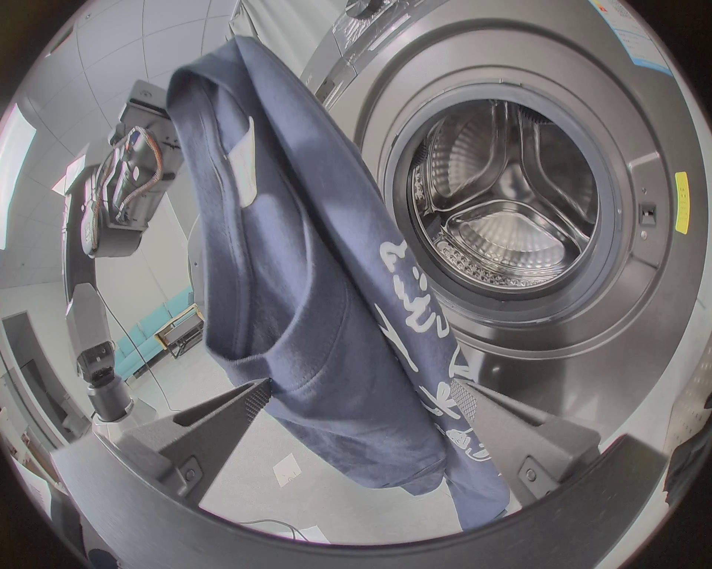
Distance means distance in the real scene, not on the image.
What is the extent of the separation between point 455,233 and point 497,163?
0.237 m

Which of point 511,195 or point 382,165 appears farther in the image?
point 511,195

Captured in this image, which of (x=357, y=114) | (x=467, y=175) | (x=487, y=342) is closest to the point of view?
(x=357, y=114)

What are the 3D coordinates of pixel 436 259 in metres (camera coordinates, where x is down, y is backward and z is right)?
(-0.049, -0.366, 0.159)

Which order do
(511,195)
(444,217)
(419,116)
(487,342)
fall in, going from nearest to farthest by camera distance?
1. (419,116)
2. (487,342)
3. (511,195)
4. (444,217)

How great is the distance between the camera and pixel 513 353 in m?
0.253

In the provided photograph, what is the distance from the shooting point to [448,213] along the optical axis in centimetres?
52.4

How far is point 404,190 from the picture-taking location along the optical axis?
1.020 ft

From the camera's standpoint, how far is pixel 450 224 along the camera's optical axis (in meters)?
0.537

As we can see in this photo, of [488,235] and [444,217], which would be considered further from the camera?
[444,217]

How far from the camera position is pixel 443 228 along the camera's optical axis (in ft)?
1.830

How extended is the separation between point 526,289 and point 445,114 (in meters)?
0.289

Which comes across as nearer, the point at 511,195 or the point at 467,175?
the point at 511,195

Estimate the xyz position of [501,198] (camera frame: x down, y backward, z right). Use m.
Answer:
(-0.211, -0.381, 0.355)

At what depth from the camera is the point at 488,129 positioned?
0.308m

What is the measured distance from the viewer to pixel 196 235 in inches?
12.90

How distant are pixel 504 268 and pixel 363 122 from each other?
476 mm

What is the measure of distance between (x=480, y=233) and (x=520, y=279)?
0.163 metres

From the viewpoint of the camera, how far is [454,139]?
1.238ft

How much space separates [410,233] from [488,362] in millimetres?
287

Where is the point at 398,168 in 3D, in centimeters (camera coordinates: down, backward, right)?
(-17.3, -26.0, 6.2)

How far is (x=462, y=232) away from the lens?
51.5cm

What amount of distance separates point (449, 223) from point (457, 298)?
0.330 meters
